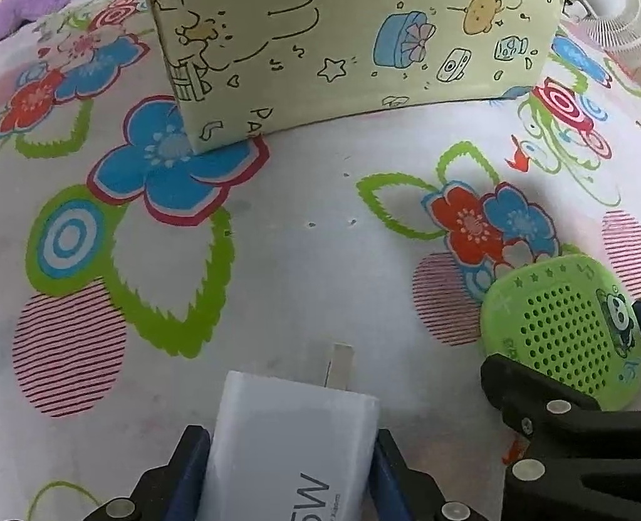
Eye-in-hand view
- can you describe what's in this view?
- a white charger with a metal prong sits between the dark jaws of a gripper, over a white tablecloth printed with blue and red flowers. a green object with lots of small holes and a cartoon panda on it is on the right, with another black gripper-like part in front of it. at the top there's a pale yellow item covered in little cartoon doodles.
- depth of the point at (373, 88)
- It's 0.169 m away.
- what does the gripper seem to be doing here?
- it seems to be picking up or holding a white charger above the table.
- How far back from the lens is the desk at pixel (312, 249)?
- Close to 0.150 m.
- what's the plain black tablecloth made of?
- it's not plain black, it's white with colorful flowers; the material isn't clear
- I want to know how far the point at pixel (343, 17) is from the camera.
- I'd say 0.128 m.
